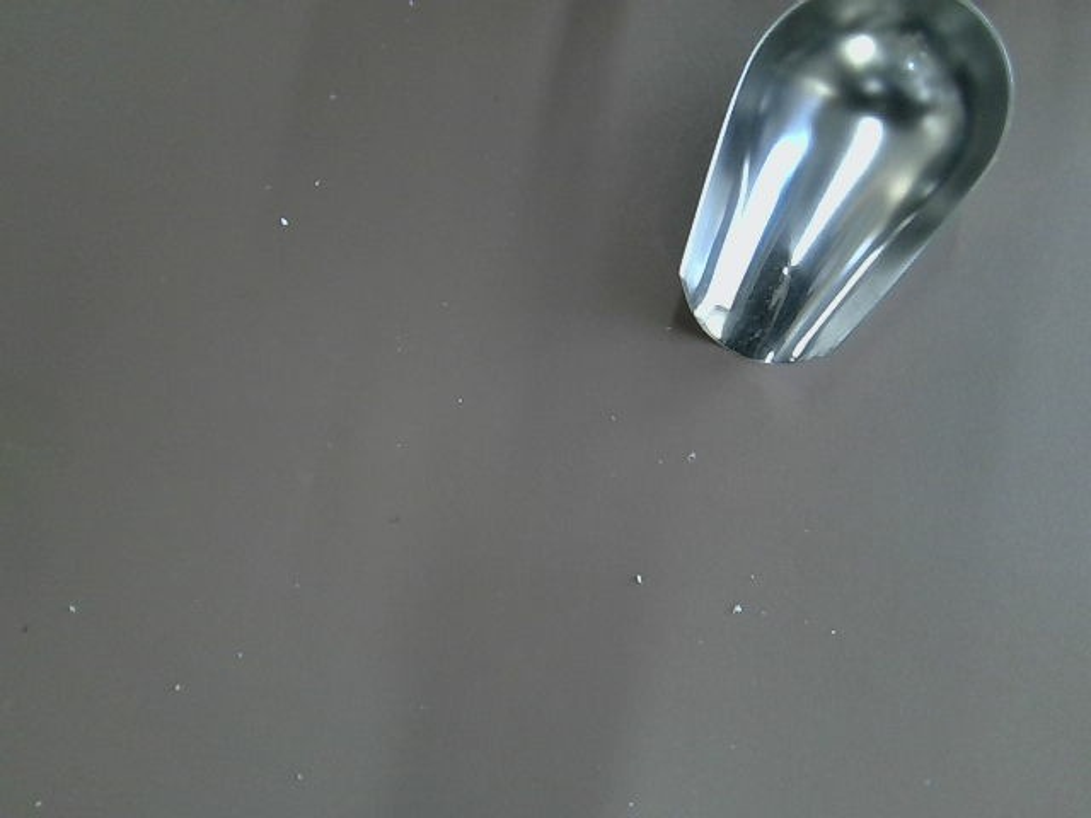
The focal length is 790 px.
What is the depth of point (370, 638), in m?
0.331
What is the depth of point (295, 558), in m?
0.340
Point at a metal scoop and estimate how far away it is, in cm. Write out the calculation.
Position in the image: (865, 120)
Edges: (738, 88), (927, 239)
Size in the image = √((927 − 738)² + (239 − 88)²) = 242 px
Actual size ≈ 9.2 cm
Distance from the camera = focal length × actual size ÷ size in the image = 790 × 9.2 ÷ 242 = 30.0 cm
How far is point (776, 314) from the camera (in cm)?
31.1
